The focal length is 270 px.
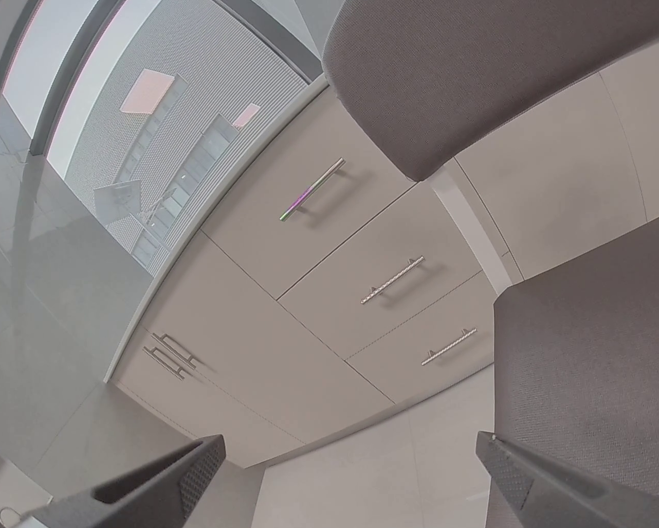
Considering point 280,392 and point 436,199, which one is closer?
point 436,199

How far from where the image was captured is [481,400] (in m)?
0.59

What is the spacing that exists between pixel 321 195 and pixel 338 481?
0.85 meters

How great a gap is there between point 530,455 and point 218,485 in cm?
122.2

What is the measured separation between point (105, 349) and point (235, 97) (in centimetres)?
102.8

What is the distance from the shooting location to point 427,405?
2.326 feet

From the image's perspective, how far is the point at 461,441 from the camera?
1.762 feet

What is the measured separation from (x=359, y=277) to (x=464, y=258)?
21.3 centimetres

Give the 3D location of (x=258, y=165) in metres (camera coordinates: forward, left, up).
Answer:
(0.465, 0.127, 0.178)

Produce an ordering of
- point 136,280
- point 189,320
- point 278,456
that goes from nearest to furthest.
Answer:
point 189,320 < point 278,456 < point 136,280

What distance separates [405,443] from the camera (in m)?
0.65

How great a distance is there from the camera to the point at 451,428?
1.927ft

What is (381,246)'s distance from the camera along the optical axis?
49.9 cm

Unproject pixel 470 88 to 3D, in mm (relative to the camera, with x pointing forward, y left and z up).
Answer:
(200, -121, 161)

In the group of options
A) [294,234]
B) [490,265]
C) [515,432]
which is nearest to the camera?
[515,432]

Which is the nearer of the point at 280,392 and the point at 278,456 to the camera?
the point at 280,392

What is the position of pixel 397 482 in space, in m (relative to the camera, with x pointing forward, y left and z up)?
(0.560, -0.182, -0.589)

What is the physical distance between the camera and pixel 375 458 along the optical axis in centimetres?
68.1

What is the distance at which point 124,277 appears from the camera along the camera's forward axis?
3.646ft

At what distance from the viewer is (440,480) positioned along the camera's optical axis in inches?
19.20

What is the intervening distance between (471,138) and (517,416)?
0.24 meters

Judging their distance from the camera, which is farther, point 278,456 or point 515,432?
point 278,456

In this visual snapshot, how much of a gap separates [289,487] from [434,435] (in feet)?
2.06
